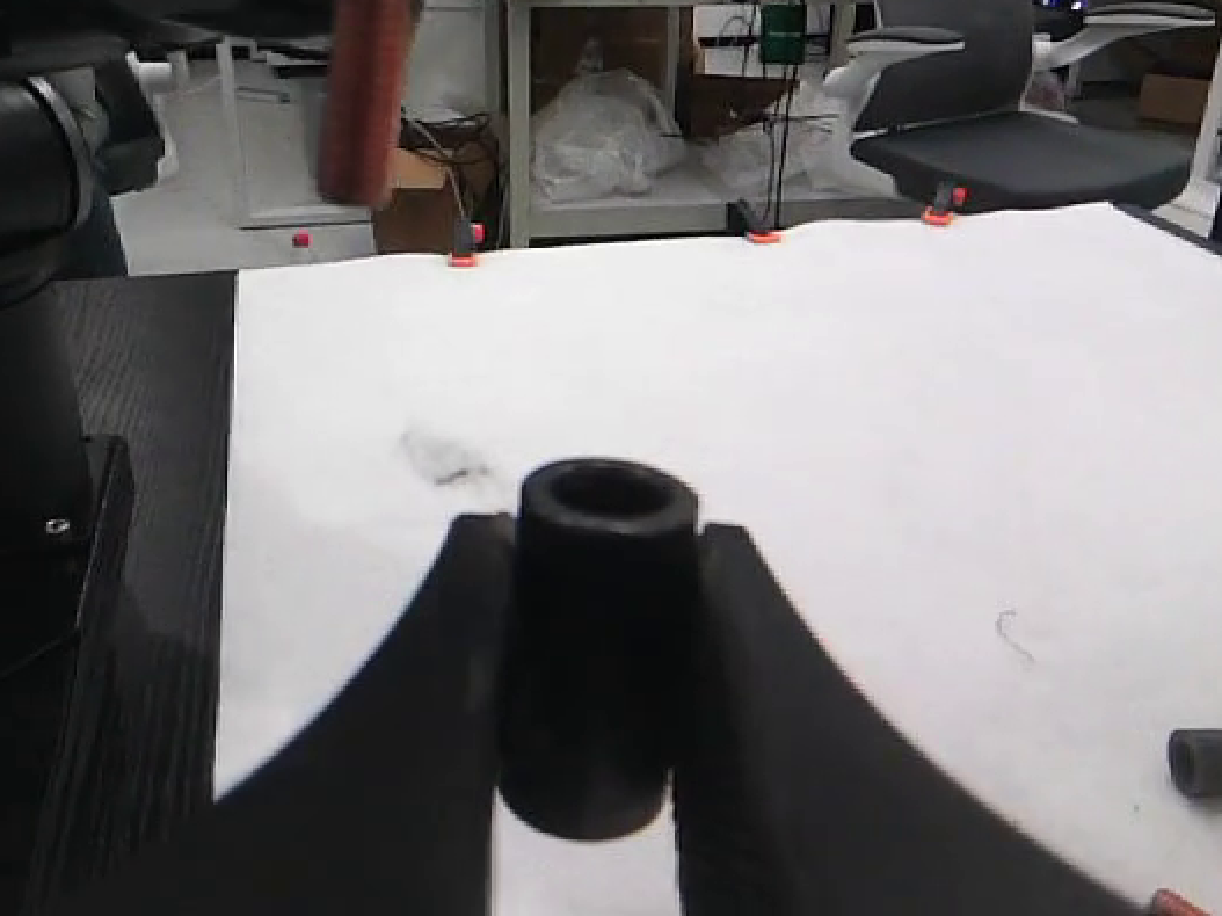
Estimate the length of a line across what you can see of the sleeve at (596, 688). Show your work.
Physical span ≈ 3.8 cm
Edges: (581, 841), (620, 460)
Span in pixels = √((620 − 581)² + (841 − 460)²) = 383 px
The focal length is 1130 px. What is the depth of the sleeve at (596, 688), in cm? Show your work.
Distance = focal length × physical span / span in pixels = 1130 × 3.8 / 383 = 11.2 cm
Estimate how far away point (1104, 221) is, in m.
0.781
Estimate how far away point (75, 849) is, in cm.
29.2
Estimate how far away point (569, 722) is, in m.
0.112
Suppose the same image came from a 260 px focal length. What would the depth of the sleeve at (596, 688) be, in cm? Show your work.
Distance = focal length × physical span / span in pixels = 260 × 3.8 / 383 = 2.6 cm
